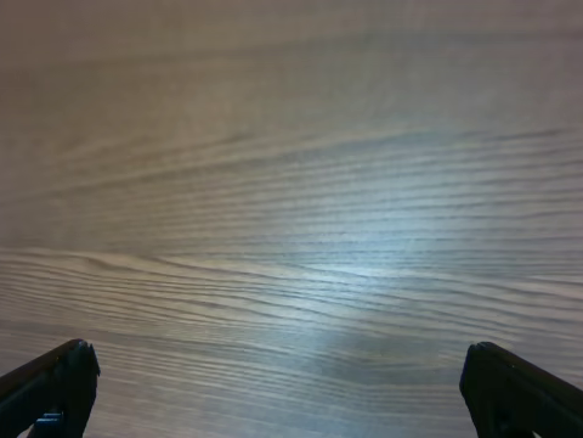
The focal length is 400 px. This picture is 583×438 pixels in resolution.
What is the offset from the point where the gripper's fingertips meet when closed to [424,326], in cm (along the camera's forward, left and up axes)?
(22.0, -10.8, -5.1)

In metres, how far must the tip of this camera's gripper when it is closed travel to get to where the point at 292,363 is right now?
0.25

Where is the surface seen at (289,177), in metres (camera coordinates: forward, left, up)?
(0.358, 0.002, 0.038)

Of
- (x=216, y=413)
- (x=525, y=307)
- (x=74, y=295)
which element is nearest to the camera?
(x=525, y=307)

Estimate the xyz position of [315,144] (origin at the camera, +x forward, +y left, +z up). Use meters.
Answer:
(0.359, -0.021, 0.068)

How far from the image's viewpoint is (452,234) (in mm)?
323

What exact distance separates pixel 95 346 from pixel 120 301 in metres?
0.05

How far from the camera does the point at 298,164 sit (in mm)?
359

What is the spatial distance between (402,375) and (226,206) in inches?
8.13

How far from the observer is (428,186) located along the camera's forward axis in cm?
33.4

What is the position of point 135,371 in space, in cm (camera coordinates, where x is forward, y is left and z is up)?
(35.3, 14.2, -13.9)

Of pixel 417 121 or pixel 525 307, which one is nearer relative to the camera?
pixel 525 307

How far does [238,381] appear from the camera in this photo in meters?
0.33

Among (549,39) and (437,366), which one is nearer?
(437,366)

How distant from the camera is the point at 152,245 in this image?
14.66 inches

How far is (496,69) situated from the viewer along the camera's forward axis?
34.0cm

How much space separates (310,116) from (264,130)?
0.04 meters

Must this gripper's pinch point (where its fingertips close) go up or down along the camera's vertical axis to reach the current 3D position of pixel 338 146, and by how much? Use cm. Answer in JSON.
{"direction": "up", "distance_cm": 9.9}

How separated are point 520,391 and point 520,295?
26.8 cm

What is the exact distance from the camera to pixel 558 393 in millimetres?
67

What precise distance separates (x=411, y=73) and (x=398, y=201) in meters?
0.12

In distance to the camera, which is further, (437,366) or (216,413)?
(216,413)

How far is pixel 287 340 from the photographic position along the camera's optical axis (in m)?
0.33

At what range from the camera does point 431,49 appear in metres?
0.35

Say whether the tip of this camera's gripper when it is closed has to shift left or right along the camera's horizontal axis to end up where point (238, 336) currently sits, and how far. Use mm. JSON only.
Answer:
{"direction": "left", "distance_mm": 43}

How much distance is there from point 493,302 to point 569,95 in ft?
0.59

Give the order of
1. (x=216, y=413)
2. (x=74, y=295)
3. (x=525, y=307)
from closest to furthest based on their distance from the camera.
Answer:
1. (x=525, y=307)
2. (x=216, y=413)
3. (x=74, y=295)
